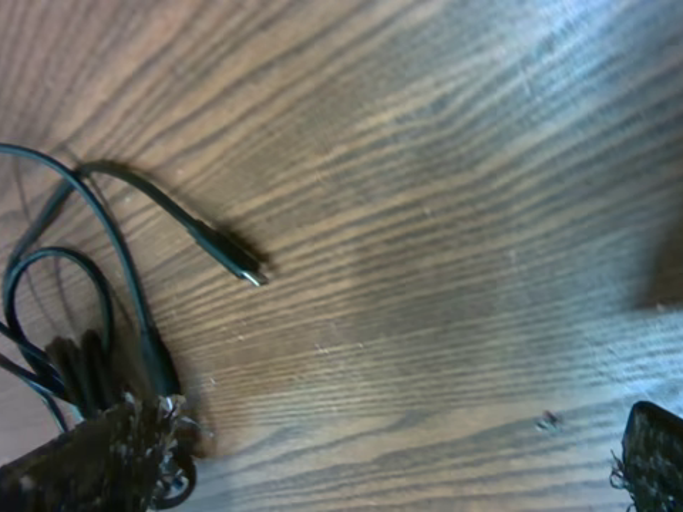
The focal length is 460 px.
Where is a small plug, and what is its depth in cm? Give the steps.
Location: (239, 262)
Endpoints: (194, 223), (266, 283)
Size in the image = sqrt((266 - 194)^2 + (283 - 223)^2) = 94 px
Actual size: about 3.6 cm
Depth = focal length * actual size / size in the image = 460 * 3.6 / 94 = 17.6 cm
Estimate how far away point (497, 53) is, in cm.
10.7
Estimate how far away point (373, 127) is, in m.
0.129
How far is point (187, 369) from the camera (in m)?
0.229
